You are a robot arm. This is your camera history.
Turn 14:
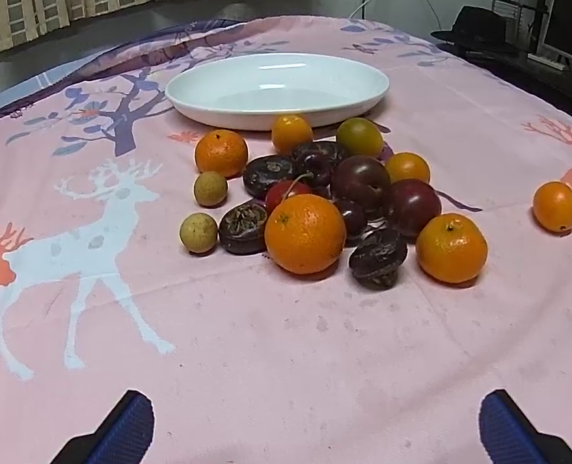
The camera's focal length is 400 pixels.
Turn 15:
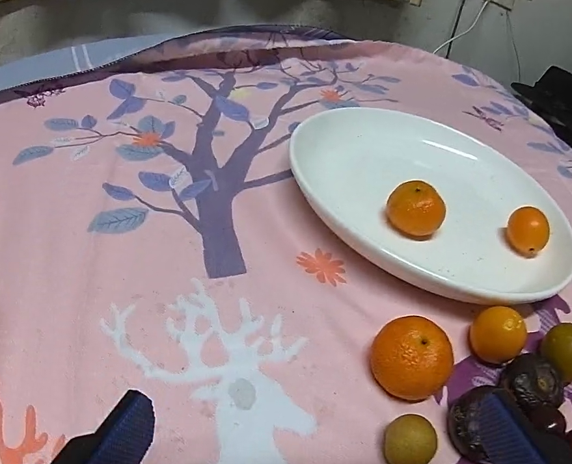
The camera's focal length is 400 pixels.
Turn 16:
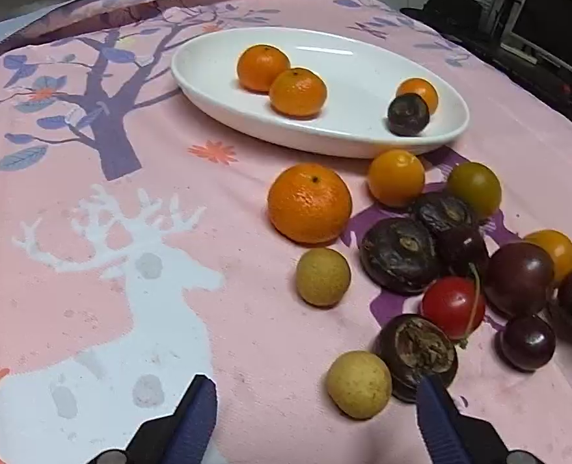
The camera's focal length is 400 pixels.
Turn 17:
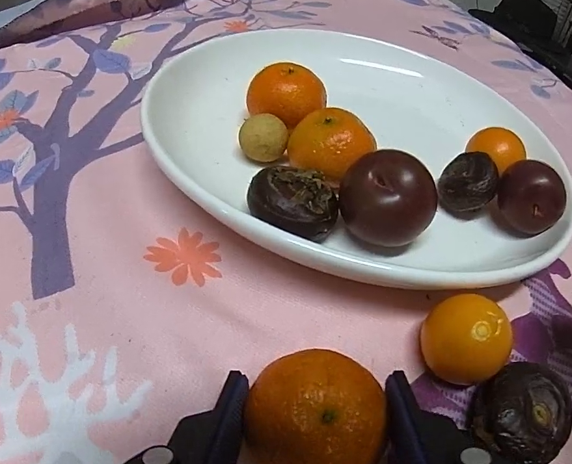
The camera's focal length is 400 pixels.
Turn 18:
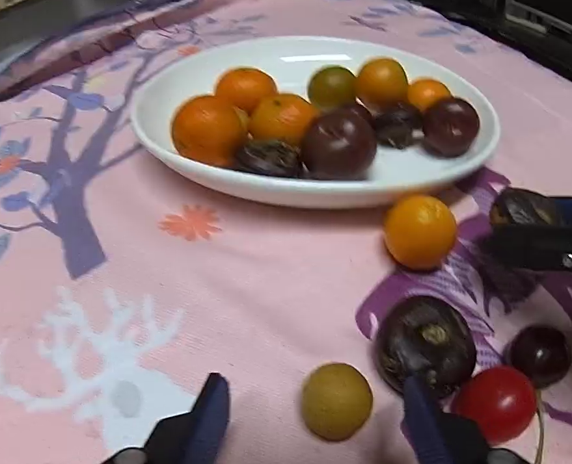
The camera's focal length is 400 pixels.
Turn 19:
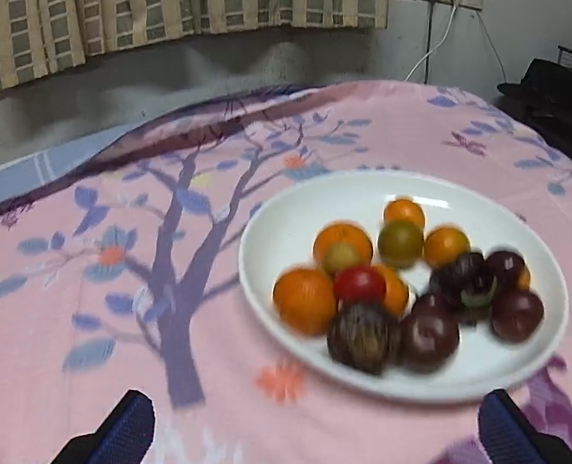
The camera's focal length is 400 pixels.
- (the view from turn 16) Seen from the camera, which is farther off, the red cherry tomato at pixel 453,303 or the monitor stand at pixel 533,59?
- the monitor stand
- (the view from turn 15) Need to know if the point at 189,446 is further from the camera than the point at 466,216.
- no
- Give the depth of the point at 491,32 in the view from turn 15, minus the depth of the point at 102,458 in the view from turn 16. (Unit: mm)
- 1034 mm
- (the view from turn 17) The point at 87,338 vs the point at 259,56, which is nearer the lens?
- the point at 87,338
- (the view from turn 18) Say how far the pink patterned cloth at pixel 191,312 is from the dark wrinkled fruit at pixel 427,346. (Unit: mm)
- approximately 101 mm
